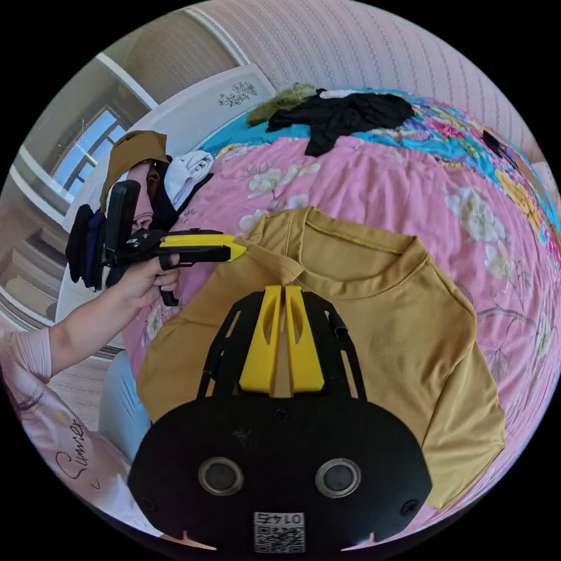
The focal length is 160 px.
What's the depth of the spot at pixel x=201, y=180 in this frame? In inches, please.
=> 19.2
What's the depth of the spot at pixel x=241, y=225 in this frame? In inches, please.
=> 12.4
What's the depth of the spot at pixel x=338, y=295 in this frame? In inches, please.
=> 7.8
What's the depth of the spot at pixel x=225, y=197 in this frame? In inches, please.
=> 14.6
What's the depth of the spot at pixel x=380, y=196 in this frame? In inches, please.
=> 8.0
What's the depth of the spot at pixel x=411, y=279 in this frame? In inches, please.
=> 6.3
